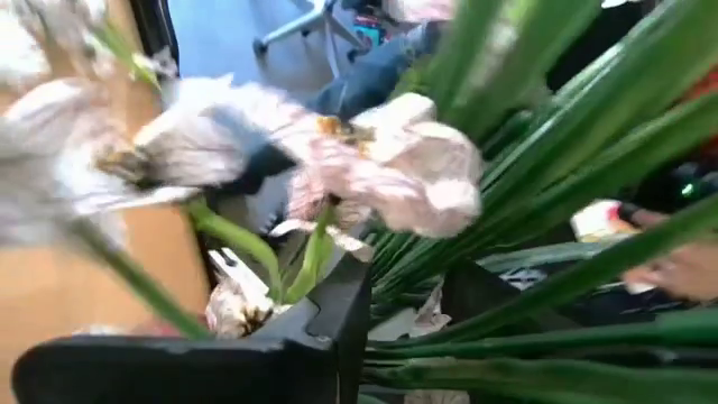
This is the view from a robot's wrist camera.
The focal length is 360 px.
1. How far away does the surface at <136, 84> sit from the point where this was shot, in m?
about 0.333 m
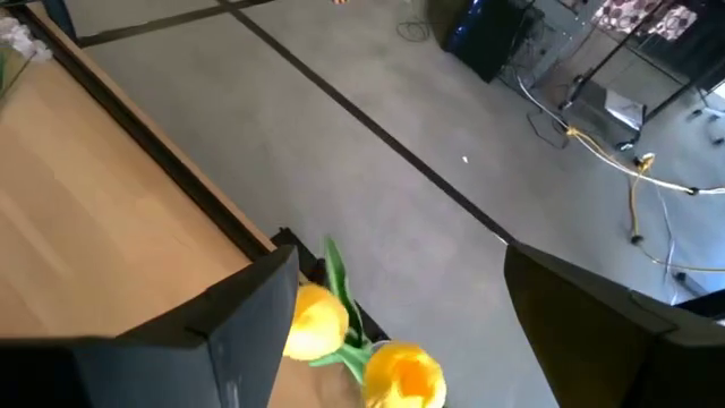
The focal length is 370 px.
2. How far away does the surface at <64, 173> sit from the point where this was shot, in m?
about 0.454 m
